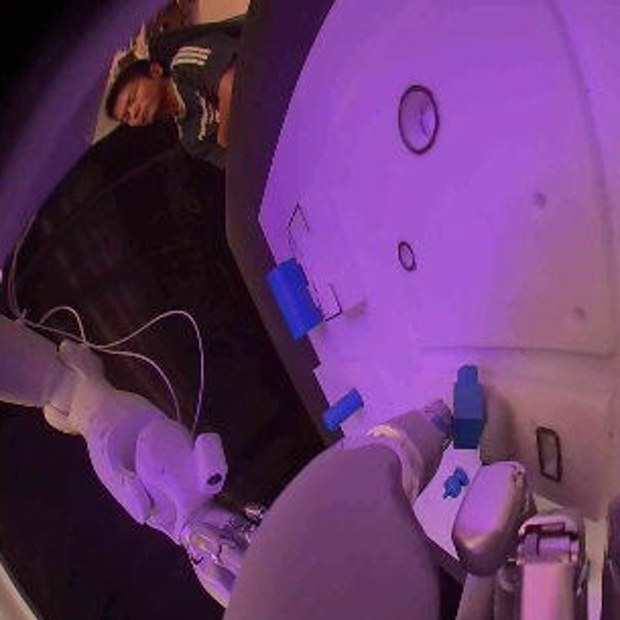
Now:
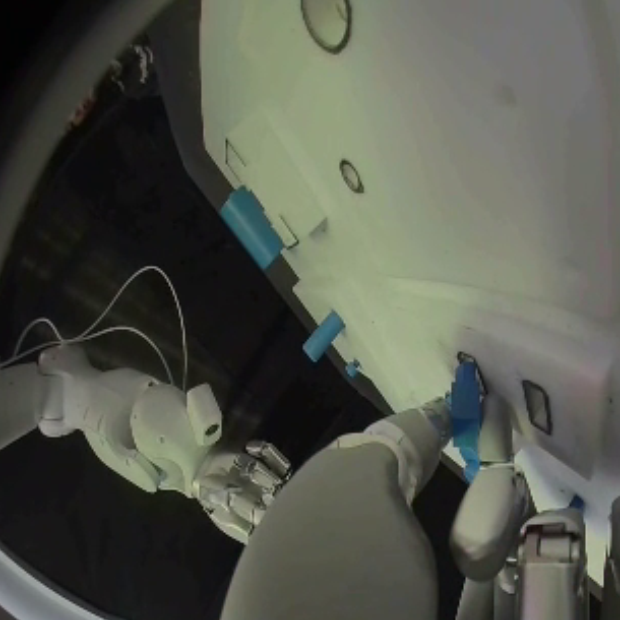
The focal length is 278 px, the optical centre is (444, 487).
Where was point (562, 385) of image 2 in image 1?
[571, 423]
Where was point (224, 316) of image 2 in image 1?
[234, 394]
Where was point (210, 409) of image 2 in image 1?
[217, 459]
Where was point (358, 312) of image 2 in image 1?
[379, 393]
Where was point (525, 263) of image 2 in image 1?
[544, 319]
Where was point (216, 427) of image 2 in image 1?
[219, 479]
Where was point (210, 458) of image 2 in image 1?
[206, 509]
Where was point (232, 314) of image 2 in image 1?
[242, 394]
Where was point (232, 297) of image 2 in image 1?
[245, 379]
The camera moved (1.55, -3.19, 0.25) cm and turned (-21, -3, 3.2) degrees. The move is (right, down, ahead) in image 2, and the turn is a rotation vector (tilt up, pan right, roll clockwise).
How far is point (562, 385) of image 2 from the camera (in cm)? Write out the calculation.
Match in image 1: (571, 423)
Lens distortion: too large to triangulate
Depth by eye ≈ 8.4 cm
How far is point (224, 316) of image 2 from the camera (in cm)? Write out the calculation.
Match in image 1: (234, 394)
Lens distortion: too large to triangulate
Depth by eye ≈ 61.0 cm
